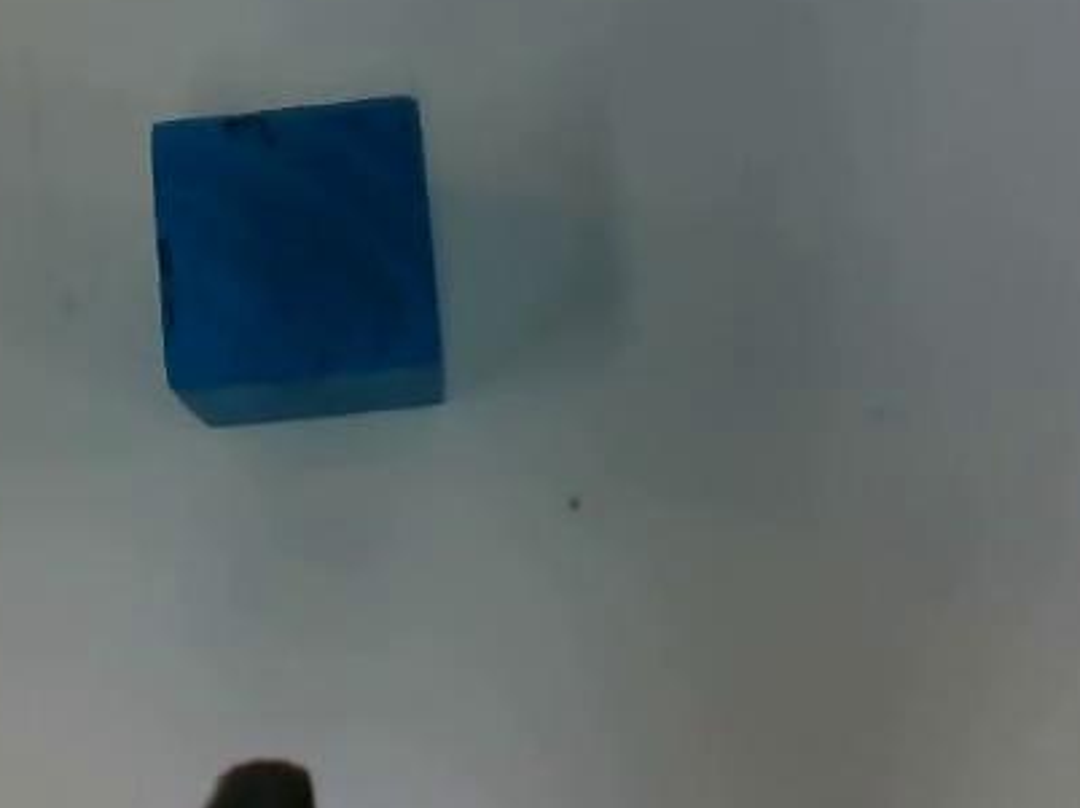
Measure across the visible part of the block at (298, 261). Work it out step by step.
True size ≈ 5.0 cm
Edge pixels: (159, 275), (434, 249)
Size in the image = √((434 − 159)² + (275 − 249)²) = 276 px
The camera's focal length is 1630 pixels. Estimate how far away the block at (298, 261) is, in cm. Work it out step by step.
Distance from the camera = focal length × true size / size in the image = 1630 × 5.0 / 276 = 29.5 cm
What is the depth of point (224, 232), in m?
0.297
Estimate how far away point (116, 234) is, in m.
0.349
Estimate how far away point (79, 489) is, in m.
0.341
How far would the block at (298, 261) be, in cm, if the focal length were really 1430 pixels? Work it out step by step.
Distance from the camera = focal length × true size / size in the image = 1430 × 5.0 / 276 = 25.9 cm
